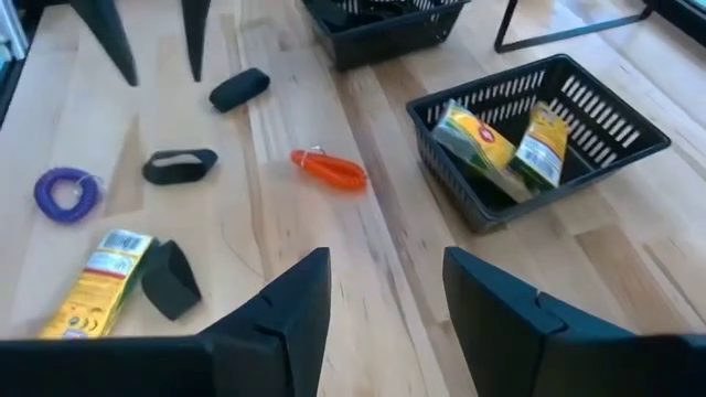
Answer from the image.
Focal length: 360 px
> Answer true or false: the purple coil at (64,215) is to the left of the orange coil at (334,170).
true
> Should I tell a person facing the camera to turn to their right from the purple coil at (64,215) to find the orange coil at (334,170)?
no
